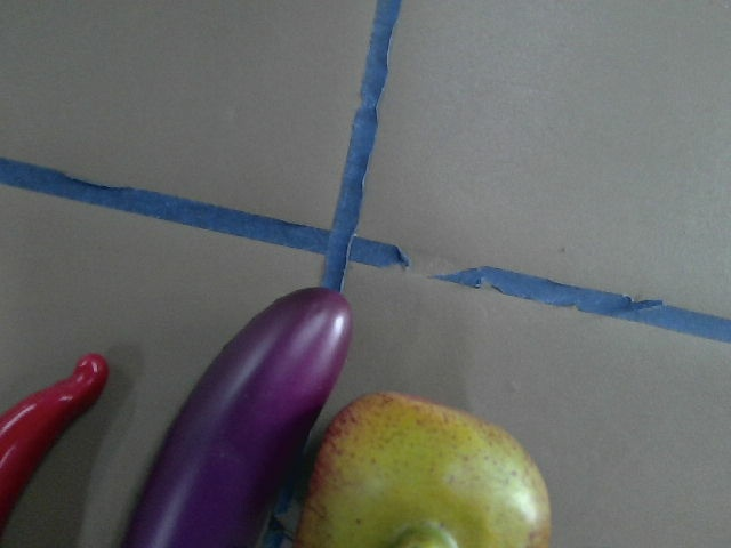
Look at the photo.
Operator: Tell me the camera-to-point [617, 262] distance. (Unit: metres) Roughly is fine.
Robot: 0.23
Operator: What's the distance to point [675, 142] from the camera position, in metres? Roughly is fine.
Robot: 0.24
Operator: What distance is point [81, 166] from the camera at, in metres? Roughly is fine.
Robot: 0.21
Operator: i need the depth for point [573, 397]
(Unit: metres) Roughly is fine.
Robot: 0.22
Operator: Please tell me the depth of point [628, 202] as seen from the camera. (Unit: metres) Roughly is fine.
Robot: 0.23
